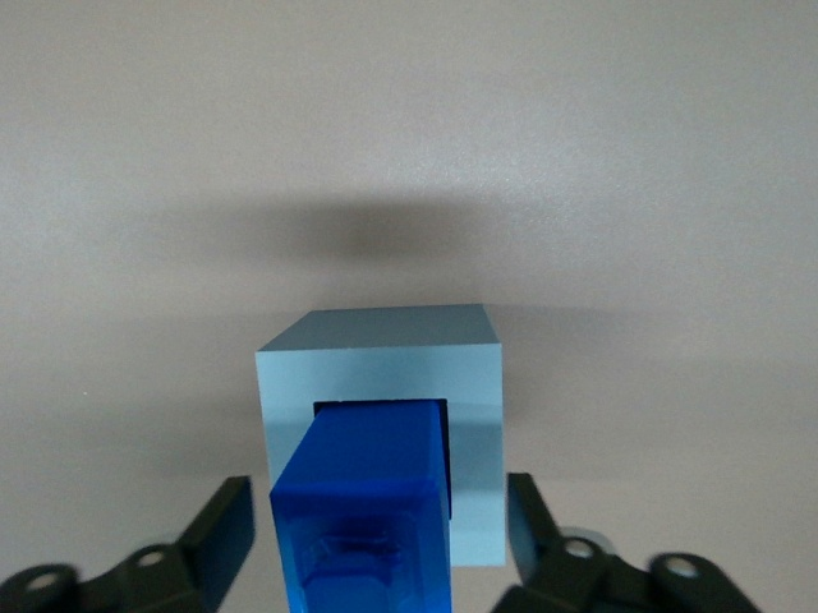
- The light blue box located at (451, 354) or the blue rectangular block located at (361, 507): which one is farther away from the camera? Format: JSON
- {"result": "light blue box"}
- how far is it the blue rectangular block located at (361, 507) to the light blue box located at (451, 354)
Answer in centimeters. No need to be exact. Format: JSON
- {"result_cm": 7}
